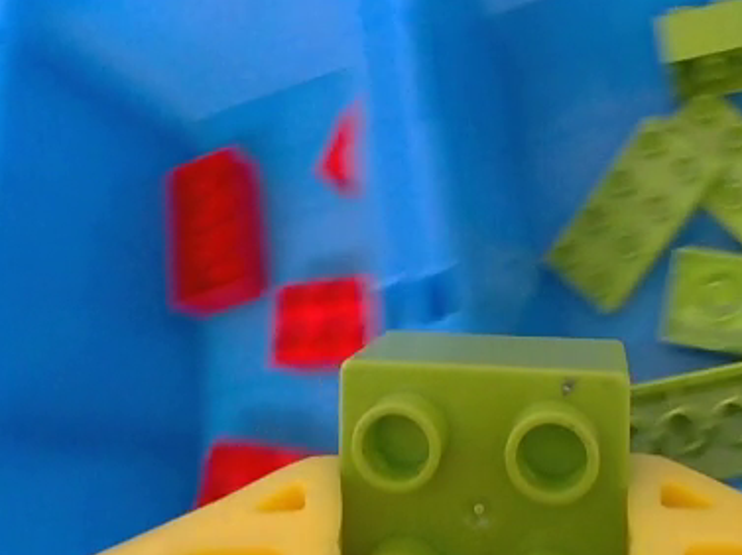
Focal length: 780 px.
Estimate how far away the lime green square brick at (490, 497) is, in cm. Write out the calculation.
Physical size ≈ 3.0 cm
Edges: (342, 491), (627, 503)
Apparent size = √((627 − 342)² + (503 − 491)²) = 285 px
Distance = focal length × physical size / apparent size = 780 × 3.0 / 285 = 8.2 cm
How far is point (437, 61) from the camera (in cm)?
21.4
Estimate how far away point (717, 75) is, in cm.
26.9
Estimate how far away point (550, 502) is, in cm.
7.7
